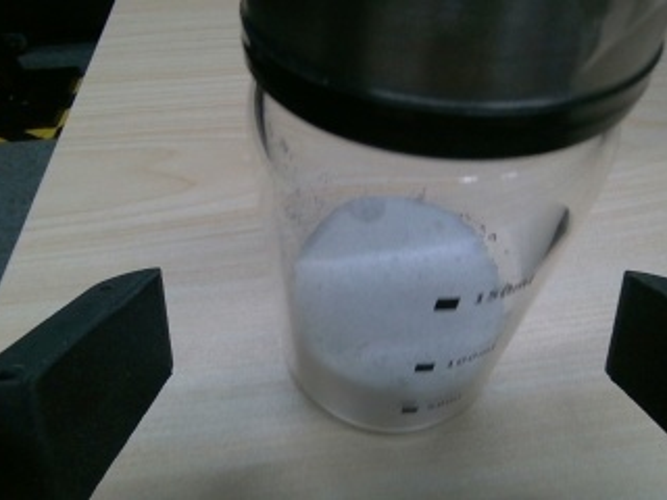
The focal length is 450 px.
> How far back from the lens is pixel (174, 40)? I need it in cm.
Around 23.9cm.
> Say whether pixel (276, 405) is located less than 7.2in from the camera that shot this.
Yes.
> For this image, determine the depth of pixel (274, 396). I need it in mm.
Around 125mm.
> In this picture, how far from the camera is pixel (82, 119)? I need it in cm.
Around 19.6cm.
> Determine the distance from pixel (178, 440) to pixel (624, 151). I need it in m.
Around 0.205m.
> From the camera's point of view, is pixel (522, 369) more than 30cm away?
No.
